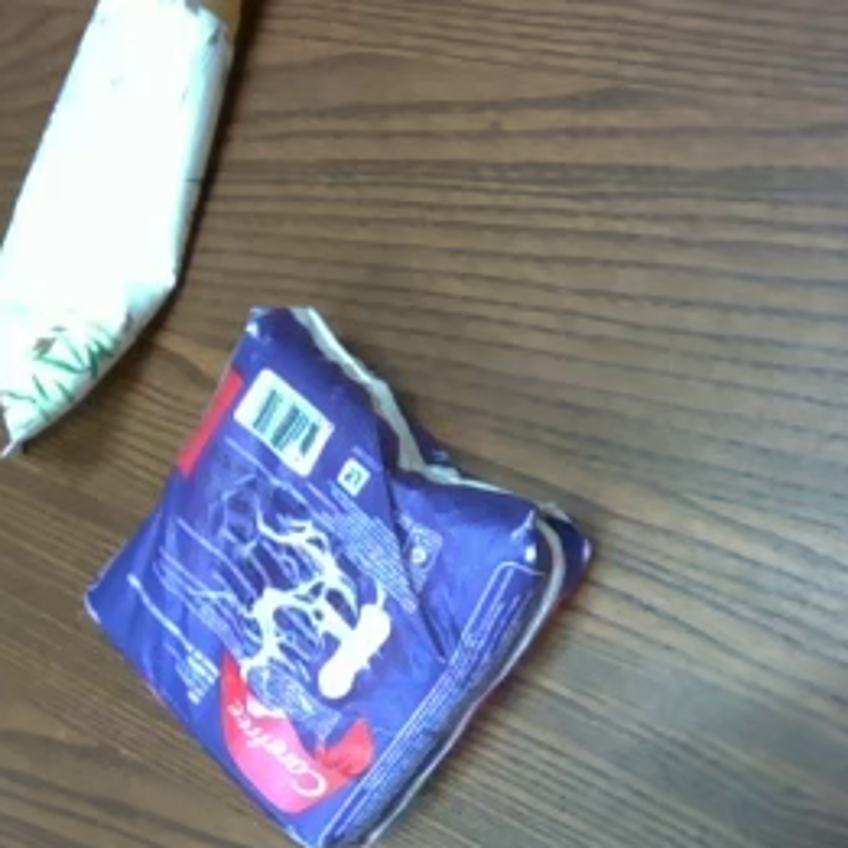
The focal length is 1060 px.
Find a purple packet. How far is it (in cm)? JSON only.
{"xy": [333, 589], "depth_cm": 31.1}
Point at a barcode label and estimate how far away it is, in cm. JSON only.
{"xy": [274, 414], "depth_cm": 32.4}
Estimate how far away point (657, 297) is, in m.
0.334
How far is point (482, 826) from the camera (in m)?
0.351
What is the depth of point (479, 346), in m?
0.360
